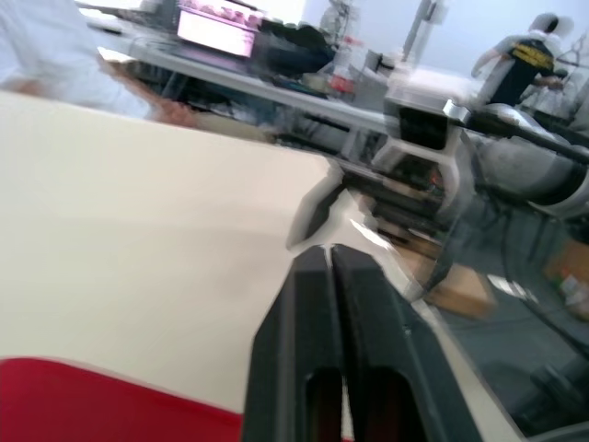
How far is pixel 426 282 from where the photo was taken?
230mm

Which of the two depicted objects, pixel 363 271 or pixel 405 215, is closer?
pixel 363 271

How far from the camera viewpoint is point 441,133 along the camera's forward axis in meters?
0.22

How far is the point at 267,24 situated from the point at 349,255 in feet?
4.62

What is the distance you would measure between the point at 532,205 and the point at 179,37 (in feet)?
4.45

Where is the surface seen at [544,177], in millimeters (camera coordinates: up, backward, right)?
(40, -314, 217)

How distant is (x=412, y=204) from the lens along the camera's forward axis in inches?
9.50

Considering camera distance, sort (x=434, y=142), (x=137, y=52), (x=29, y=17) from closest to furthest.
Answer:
(x=434, y=142) → (x=29, y=17) → (x=137, y=52)

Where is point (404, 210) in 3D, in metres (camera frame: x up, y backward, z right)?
(0.008, -0.245, 0.073)

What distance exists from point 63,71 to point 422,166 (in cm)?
89.3

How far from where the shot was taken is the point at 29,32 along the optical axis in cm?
78.9

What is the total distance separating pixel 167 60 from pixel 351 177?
102.1 cm

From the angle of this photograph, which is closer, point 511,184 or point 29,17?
point 511,184

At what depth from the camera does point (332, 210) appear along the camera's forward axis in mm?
263

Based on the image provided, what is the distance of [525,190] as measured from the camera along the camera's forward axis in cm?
32.7

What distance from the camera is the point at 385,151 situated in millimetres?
248

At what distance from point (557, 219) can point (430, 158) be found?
8.15 inches

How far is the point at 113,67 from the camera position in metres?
0.89

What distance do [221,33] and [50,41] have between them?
64.2cm

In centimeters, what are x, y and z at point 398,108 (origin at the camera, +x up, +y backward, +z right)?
(6.9, -21.7, 6.2)

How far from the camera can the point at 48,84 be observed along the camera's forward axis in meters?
0.80

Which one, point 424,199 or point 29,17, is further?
point 29,17

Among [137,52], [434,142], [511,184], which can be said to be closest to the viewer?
[434,142]
